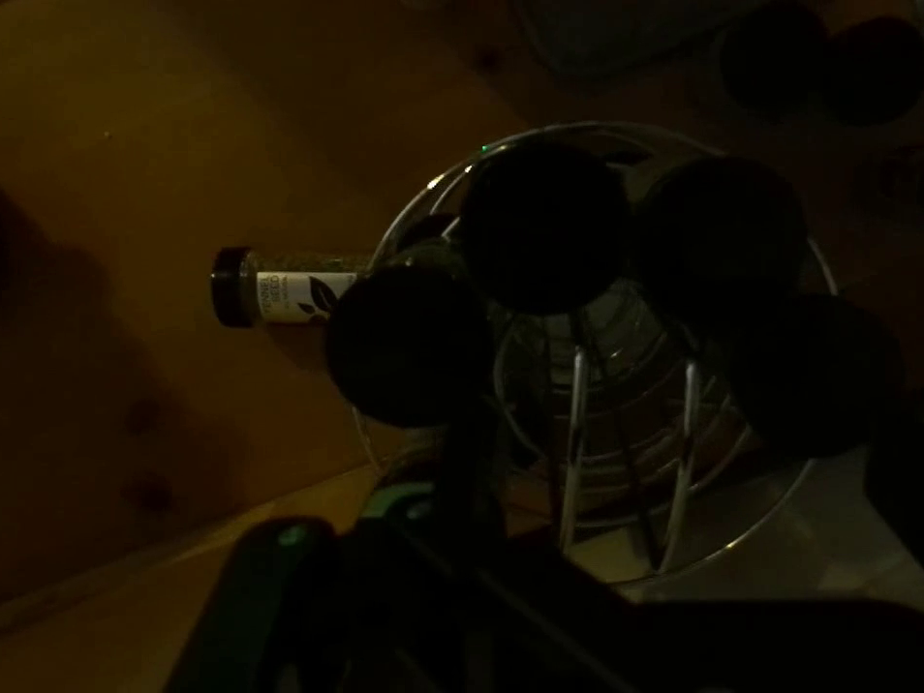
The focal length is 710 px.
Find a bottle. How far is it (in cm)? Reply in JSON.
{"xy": [275, 287], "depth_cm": 37.6}
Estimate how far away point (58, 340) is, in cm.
42.1
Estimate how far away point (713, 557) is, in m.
0.41
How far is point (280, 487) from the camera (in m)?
0.45
